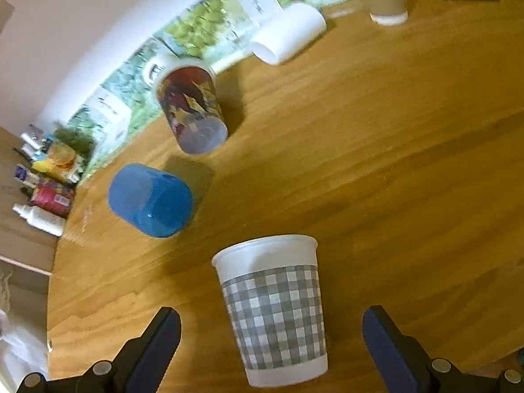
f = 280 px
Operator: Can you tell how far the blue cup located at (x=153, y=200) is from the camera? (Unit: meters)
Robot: It's about 0.248 meters away.
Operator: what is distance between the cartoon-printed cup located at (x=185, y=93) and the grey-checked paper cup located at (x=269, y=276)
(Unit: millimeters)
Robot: 236 millimeters or so.
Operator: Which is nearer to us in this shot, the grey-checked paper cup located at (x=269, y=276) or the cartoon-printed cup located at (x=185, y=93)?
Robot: The grey-checked paper cup, by the look of it.
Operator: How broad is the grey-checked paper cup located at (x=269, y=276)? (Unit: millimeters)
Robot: Maybe 56 millimeters.
